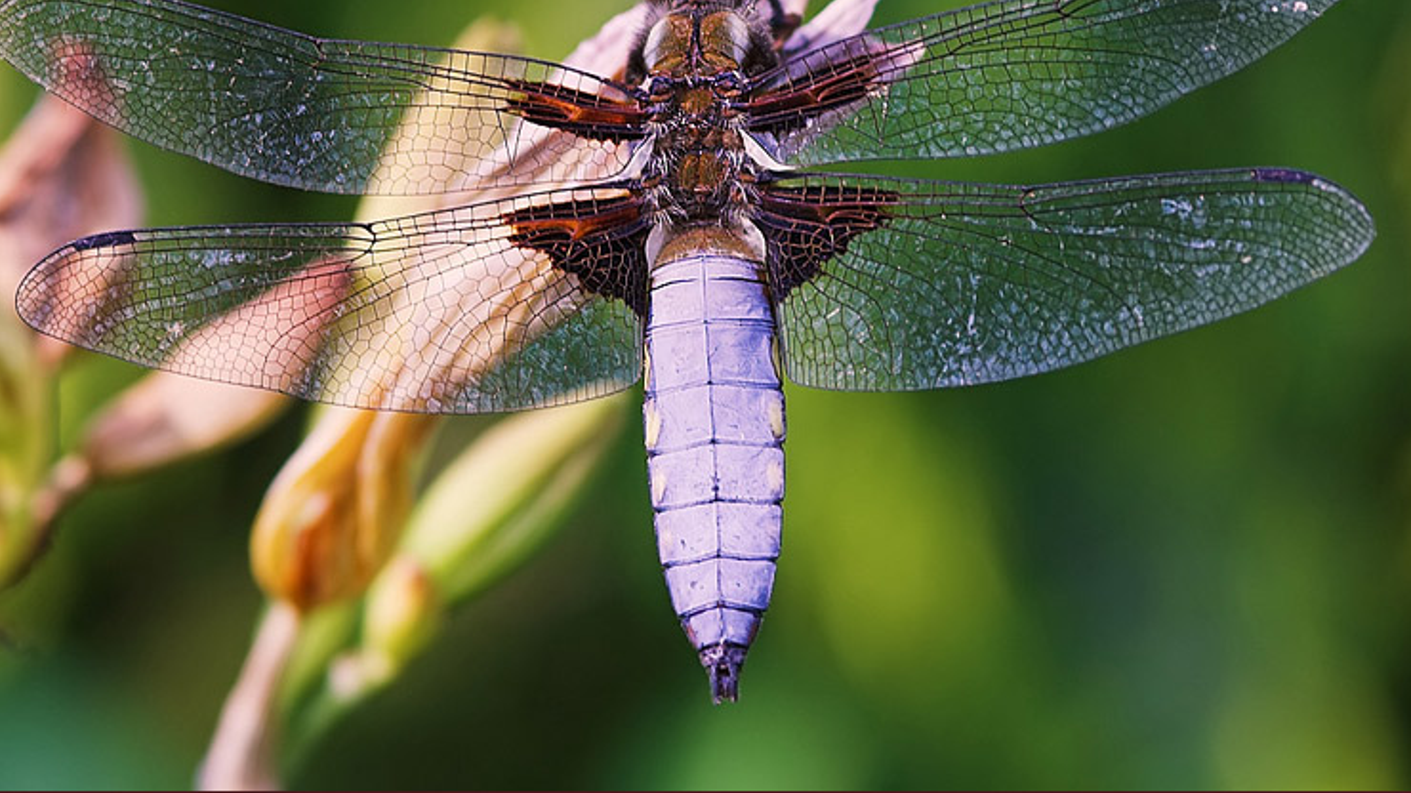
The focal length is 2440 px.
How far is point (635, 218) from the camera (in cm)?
12.9
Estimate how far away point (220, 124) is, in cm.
13.2
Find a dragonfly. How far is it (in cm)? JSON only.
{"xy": [695, 203], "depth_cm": 12.9}
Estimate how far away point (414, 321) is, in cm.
12.8
